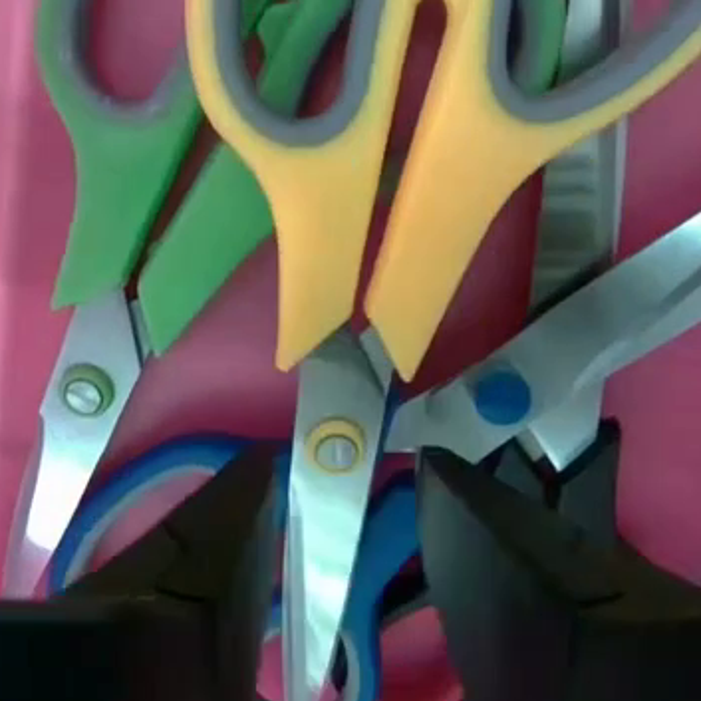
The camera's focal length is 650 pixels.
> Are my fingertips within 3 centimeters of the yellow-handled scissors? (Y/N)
N
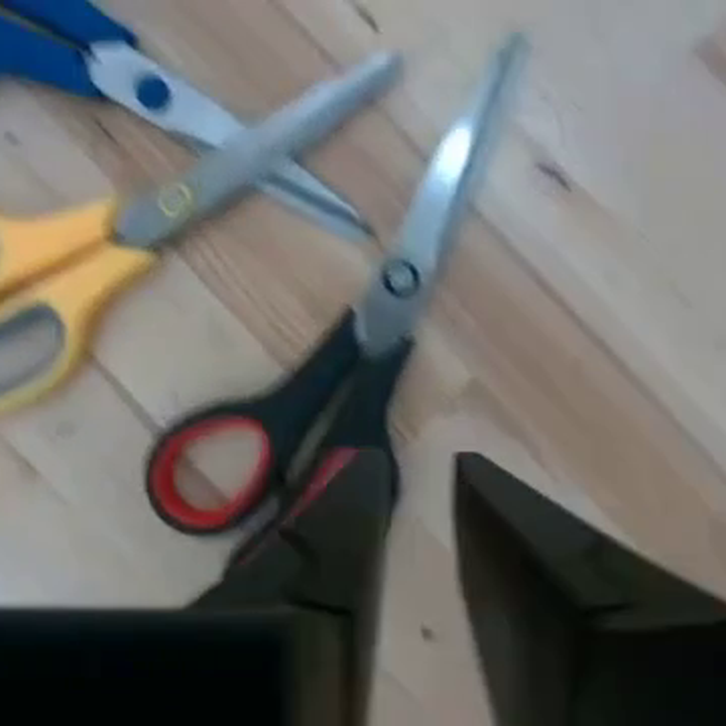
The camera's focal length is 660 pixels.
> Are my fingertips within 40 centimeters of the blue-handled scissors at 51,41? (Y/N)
Y
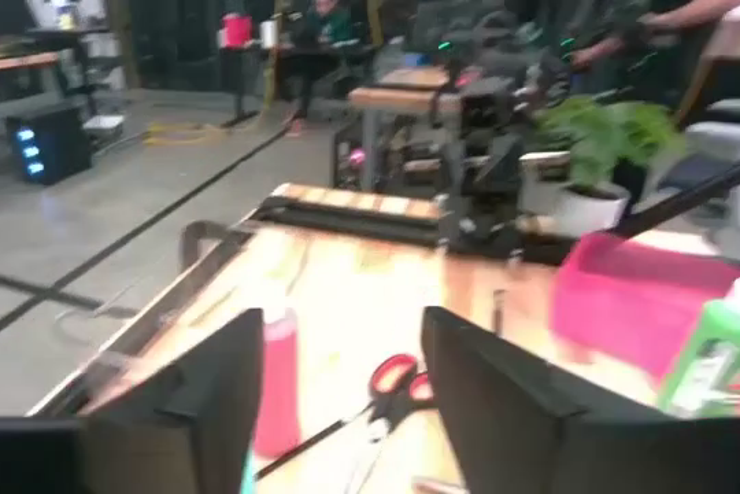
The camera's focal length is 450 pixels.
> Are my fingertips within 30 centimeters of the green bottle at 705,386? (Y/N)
N
